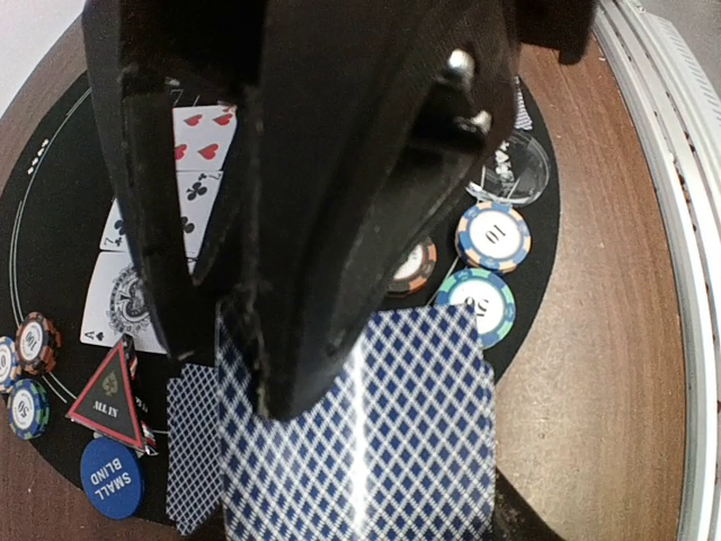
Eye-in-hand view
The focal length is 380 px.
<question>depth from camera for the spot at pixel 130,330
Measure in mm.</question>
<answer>191 mm</answer>
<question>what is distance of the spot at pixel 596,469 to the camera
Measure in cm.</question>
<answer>15.8 cm</answer>
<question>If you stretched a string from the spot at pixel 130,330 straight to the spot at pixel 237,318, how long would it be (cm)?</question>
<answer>16.8 cm</answer>
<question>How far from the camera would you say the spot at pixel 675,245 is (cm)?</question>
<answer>19.8 cm</answer>
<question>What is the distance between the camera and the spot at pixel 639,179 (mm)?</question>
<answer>217 mm</answer>
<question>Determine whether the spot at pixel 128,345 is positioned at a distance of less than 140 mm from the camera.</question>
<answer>no</answer>
